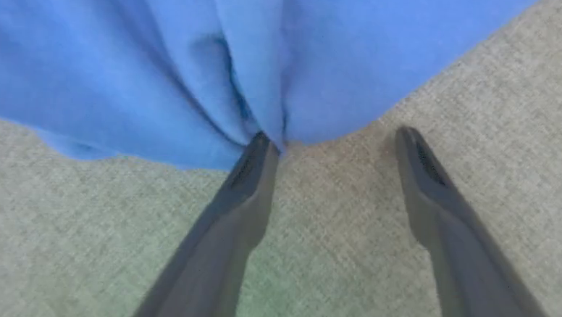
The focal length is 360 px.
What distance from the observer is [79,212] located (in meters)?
0.120

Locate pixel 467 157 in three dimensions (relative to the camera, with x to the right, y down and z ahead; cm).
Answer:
(5.4, 0.0, 9.7)

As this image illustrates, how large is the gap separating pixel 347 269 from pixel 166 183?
60mm

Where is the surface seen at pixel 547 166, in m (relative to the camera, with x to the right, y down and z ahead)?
(0.076, 0.003, 0.093)

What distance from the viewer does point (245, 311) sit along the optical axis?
0.108 m

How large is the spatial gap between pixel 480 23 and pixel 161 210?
11.1 centimetres

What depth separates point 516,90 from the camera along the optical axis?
0.095 meters

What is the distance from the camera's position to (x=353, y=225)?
0.338 feet

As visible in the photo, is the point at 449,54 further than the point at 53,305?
No

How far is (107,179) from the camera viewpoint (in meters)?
0.119

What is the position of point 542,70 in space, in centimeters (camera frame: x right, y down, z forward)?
(7.8, -2.6, 9.4)

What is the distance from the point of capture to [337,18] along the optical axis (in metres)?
0.100

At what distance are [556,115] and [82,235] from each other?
0.148 metres

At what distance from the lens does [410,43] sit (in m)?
0.097

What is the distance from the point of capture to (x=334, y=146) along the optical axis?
0.104m

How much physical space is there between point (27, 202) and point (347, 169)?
10.4cm

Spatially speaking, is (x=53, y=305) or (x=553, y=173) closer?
(x=553, y=173)

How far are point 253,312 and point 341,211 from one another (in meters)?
0.038

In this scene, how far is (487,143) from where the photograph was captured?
9.6 centimetres

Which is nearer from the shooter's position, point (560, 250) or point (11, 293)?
point (560, 250)

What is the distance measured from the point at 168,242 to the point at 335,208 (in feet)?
0.168
